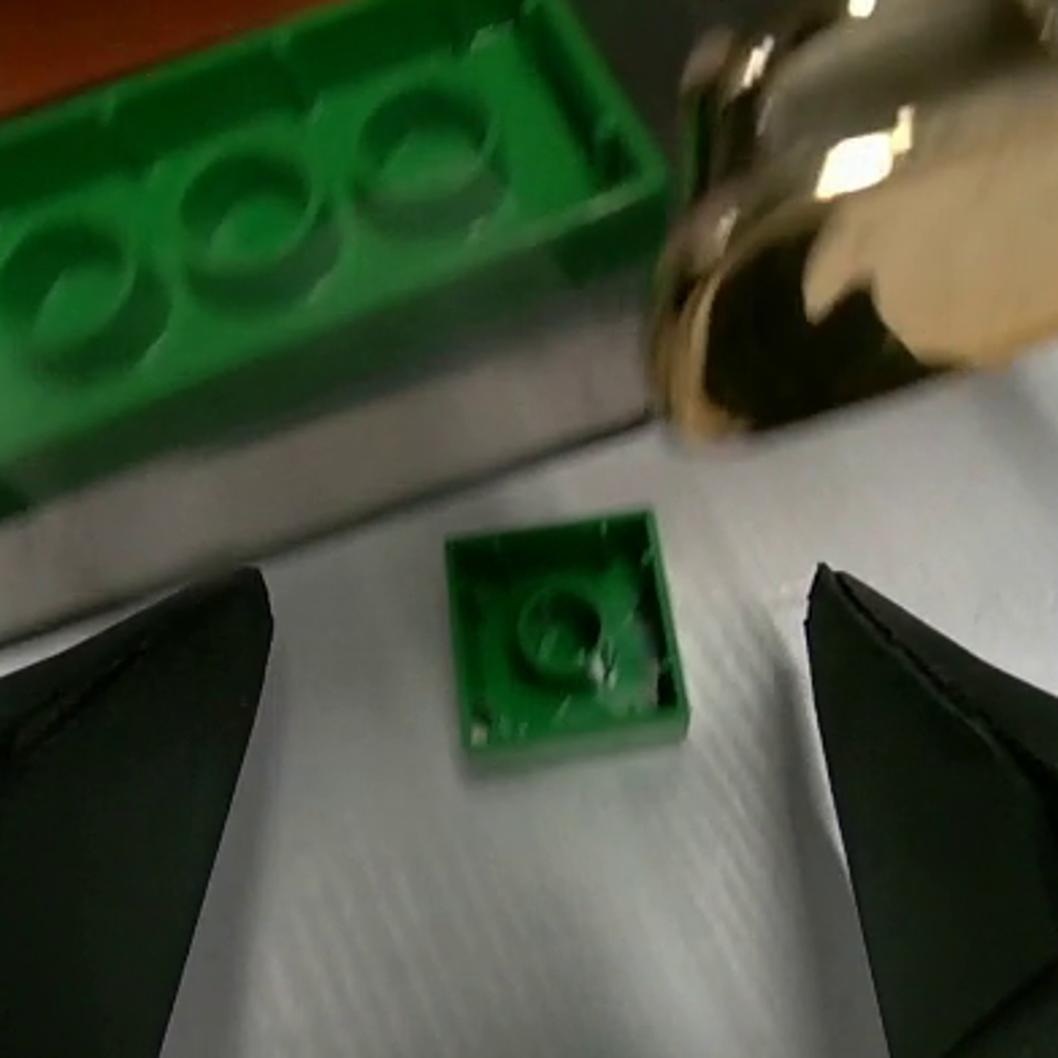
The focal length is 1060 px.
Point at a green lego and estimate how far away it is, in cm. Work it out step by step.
Pixel: (564, 631)
Endpoints: (548, 529), (578, 752)
Size in pixels = sqrt((578 - 548)^2 + (752 - 529)^2) = 225 px
True size: about 3.4 cm
Distance from the camera = focal length * true size / size in pixels = 1060 * 3.4 / 225 = 16.0 cm
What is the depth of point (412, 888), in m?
0.160
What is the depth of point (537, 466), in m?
0.186
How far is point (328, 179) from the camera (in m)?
0.091
